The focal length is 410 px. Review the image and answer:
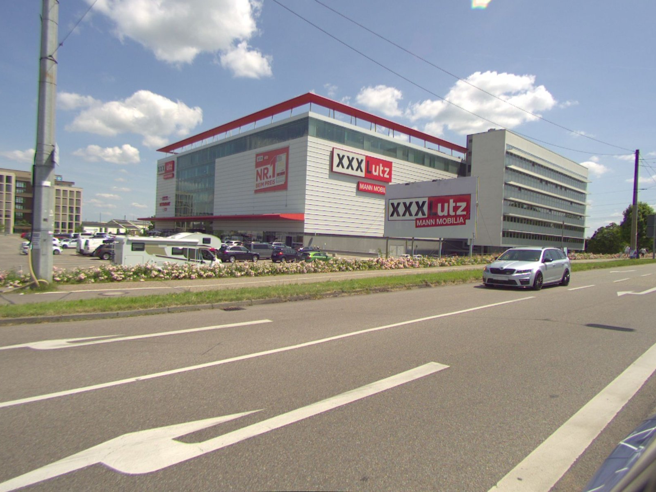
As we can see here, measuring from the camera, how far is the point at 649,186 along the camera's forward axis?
4527cm

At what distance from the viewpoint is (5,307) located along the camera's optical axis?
7.90 meters

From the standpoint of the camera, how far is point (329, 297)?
11.1m

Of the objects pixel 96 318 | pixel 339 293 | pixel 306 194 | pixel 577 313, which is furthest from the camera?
pixel 306 194

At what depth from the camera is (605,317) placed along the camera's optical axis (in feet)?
27.7

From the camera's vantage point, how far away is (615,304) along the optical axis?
10.6 m

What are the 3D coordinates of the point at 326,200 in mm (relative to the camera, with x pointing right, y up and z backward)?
(-358, 8369, -77006)

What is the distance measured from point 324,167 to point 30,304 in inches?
2756

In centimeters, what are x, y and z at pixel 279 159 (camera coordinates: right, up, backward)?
(-960, 1631, -7926)

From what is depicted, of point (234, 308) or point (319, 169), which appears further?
point (319, 169)

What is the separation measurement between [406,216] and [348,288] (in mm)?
21788

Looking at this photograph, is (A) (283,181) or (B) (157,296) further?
(A) (283,181)

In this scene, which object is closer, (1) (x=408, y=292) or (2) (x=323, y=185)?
(1) (x=408, y=292)

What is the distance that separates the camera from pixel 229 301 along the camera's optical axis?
954 cm

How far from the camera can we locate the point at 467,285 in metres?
14.7

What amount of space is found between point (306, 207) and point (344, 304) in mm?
64361

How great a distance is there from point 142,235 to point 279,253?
18.8 meters

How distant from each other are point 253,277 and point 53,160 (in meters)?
7.21

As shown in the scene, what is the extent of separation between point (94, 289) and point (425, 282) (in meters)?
10.6

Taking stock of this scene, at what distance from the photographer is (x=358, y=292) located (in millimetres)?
12043

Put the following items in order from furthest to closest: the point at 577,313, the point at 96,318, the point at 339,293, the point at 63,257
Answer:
the point at 63,257
the point at 339,293
the point at 577,313
the point at 96,318

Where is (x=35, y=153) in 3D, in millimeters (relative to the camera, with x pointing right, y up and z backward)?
(-7839, 2385, -10455)

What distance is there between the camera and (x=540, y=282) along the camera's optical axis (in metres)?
13.9
